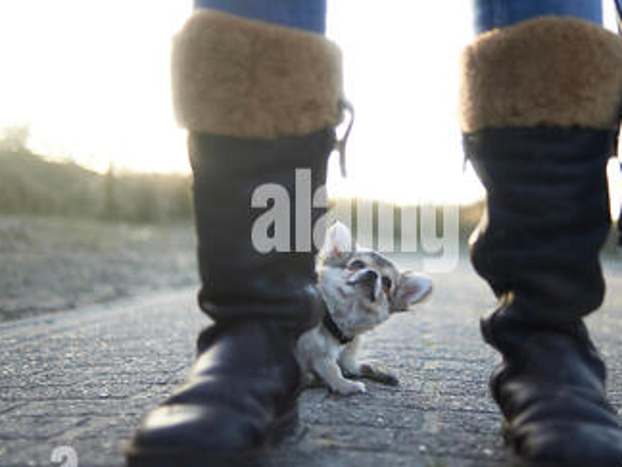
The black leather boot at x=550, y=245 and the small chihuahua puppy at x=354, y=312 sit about 15.8 inches from each other.
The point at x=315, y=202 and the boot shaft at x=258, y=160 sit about 2.6 inches from each other.
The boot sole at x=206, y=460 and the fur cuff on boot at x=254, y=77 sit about 12.4 inches from each other.
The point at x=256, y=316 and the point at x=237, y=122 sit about 6.7 inches from each other.
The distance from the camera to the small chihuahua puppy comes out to 38.1 inches.
